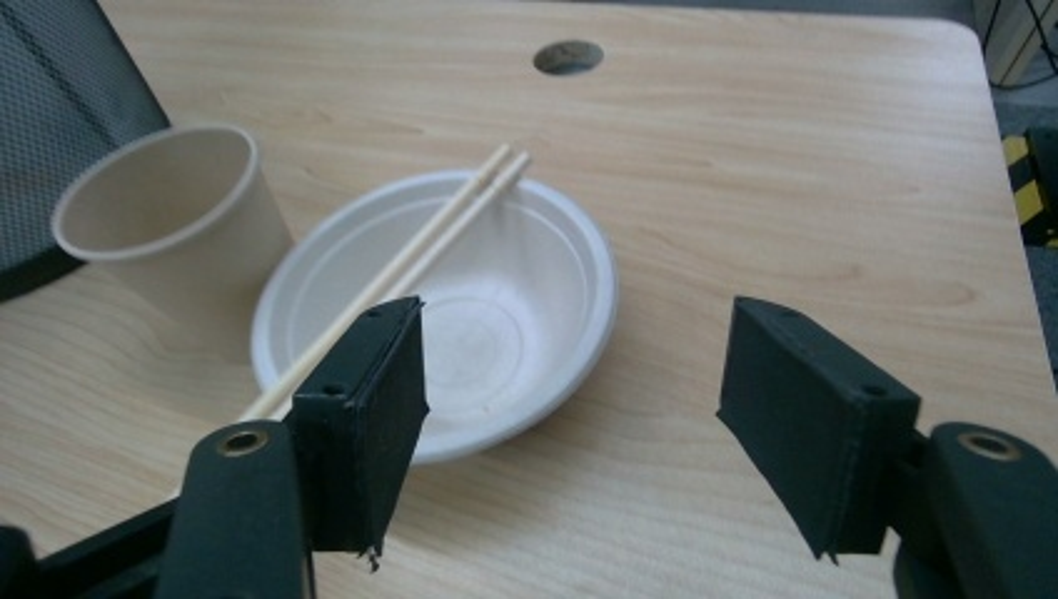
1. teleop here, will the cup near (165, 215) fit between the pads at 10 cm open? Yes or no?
Yes.
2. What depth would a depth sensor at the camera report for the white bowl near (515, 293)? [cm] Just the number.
25.3
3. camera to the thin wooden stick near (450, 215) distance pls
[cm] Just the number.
23.5
